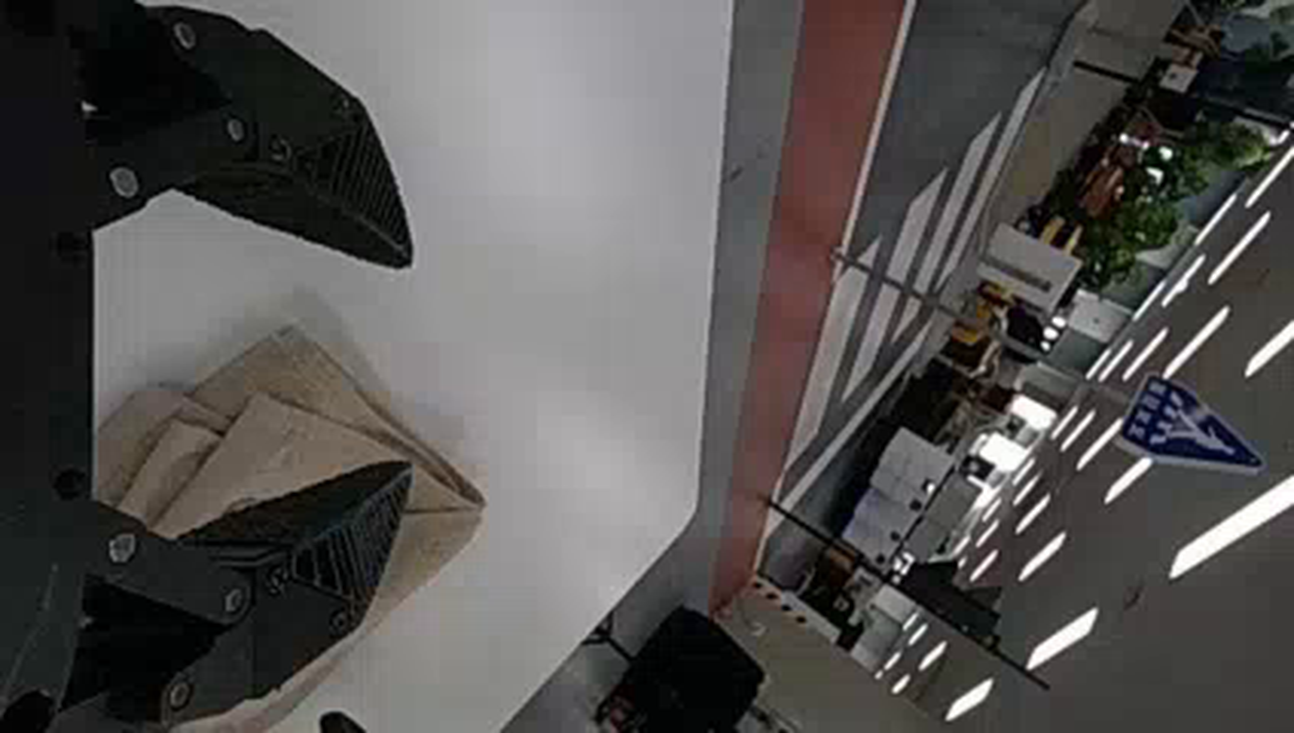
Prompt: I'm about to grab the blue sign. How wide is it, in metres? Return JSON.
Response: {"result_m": 0.25}

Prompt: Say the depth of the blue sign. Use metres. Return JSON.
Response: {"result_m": 2.50}

